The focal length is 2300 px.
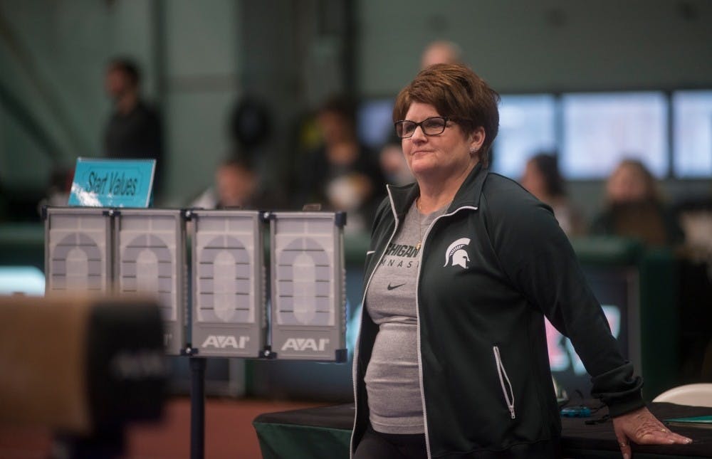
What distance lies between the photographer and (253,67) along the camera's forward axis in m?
28.6

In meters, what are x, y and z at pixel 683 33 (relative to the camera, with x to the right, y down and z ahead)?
(3.89, -2.33, 27.39)

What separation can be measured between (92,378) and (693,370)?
36.5 feet

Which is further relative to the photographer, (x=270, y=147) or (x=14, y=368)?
(x=270, y=147)

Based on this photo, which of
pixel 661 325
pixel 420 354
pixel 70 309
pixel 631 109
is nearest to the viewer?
pixel 70 309

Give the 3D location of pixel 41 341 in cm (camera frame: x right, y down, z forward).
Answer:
(-48, 17, 349)

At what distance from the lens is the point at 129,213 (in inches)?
307

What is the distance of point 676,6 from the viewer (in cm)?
2741

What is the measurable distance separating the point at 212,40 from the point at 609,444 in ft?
71.5

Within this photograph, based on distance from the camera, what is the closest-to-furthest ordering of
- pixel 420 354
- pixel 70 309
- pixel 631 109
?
pixel 70 309 → pixel 420 354 → pixel 631 109

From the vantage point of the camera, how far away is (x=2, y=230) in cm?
1611

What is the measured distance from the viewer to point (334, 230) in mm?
7488

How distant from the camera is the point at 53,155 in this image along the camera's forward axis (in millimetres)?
29312

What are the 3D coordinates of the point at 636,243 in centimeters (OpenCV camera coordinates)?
(170, 9, 1391)

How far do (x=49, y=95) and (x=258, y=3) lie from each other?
3.04m

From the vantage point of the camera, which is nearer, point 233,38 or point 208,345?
point 208,345

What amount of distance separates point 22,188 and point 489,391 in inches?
916

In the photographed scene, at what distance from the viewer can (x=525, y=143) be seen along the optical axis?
28109mm

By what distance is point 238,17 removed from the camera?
27891 mm

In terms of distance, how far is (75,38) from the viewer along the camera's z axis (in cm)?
2944

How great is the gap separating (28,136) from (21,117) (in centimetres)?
29

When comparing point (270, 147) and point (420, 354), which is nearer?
point (420, 354)

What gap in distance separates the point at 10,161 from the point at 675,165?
8.59 metres
